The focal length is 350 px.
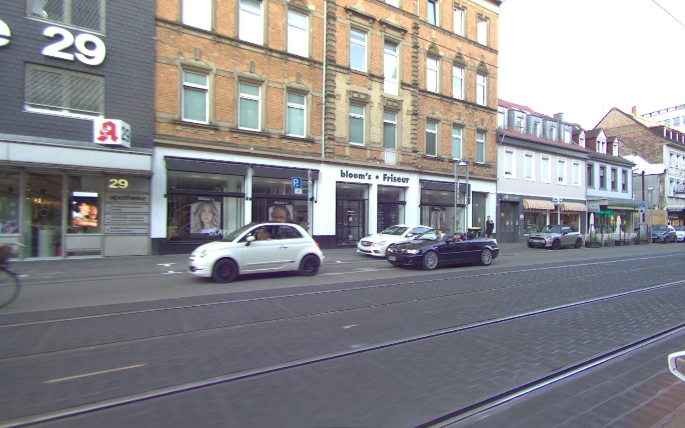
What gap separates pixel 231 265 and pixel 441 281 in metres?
5.11

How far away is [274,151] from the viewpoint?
1614 cm

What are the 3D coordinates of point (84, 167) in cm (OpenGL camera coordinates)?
(-844, 154, -1137)

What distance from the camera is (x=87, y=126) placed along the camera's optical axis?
12633 mm

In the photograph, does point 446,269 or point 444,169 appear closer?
point 446,269

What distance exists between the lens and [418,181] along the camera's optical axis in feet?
69.0

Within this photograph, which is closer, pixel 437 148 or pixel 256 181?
pixel 256 181

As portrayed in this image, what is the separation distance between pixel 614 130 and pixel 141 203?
174 feet

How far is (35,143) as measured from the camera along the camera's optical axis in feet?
35.2

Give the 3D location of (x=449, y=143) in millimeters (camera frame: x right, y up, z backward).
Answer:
(6636, 4483, -22331)

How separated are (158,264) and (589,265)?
13775 millimetres

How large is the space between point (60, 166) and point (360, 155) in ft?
41.0

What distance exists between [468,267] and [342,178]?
9085 mm

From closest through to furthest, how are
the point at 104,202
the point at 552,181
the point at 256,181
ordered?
the point at 104,202
the point at 256,181
the point at 552,181

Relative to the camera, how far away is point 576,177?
30.7 meters

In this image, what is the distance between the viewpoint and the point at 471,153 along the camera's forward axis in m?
23.5

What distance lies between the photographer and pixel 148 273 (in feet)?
32.2

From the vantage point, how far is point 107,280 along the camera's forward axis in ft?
28.6

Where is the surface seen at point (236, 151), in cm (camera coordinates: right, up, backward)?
(-479, 277, -1541)

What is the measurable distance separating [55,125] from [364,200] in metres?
13.5

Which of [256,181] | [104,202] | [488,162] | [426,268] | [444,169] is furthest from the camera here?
[488,162]

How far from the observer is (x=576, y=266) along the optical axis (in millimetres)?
10616

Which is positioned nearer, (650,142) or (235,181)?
(235,181)
